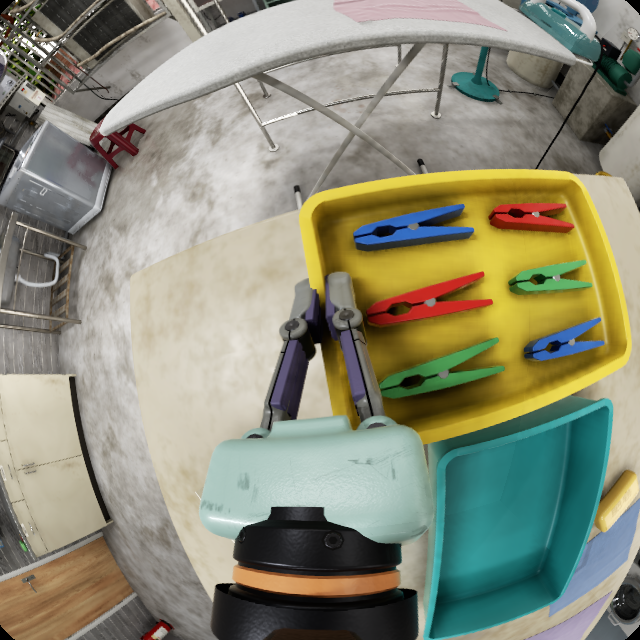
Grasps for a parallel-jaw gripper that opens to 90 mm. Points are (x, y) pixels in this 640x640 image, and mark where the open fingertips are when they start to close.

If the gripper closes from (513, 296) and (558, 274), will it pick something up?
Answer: No

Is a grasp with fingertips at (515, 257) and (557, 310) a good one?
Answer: Yes

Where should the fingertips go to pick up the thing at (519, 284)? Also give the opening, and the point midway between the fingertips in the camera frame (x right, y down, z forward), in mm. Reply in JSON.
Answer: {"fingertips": [[541, 252], [556, 311]], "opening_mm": 39, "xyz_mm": [145, -24, 123]}

